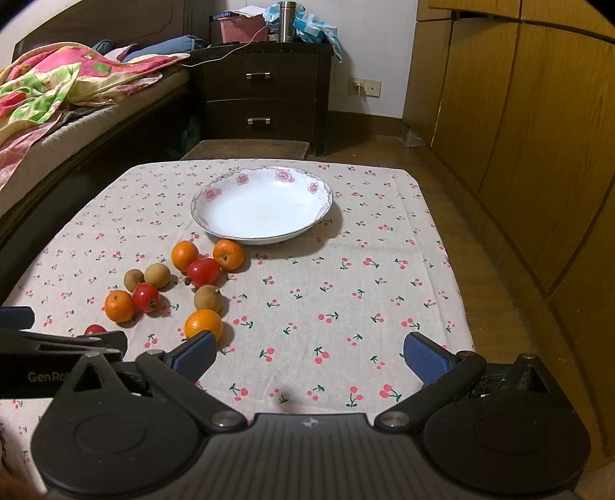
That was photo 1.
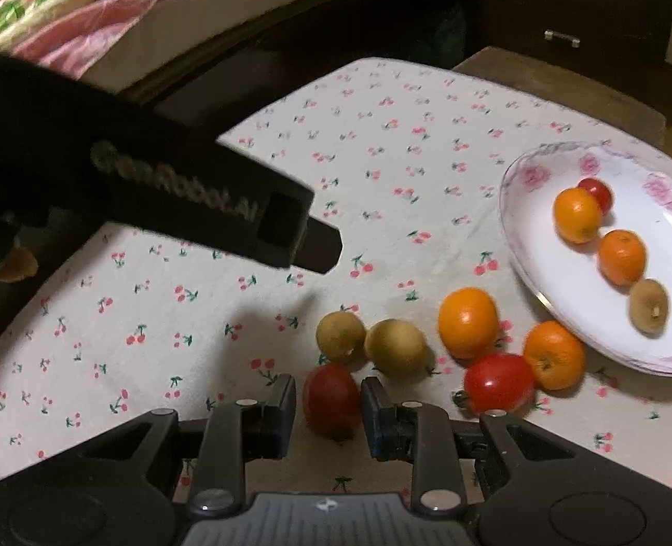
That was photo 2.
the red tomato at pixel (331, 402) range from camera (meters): 0.139
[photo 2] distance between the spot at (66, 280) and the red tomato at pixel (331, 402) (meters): 0.262
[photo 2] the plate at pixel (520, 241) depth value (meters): 0.210
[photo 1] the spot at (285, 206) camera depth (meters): 0.392
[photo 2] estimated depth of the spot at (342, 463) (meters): 0.169
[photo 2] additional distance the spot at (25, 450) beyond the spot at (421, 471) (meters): 0.116
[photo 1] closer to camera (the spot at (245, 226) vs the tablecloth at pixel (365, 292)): tablecloth at pixel (365, 292)
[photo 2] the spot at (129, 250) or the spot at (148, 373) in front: spot at (148, 373)
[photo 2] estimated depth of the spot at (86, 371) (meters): 0.215
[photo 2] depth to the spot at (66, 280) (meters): 0.267
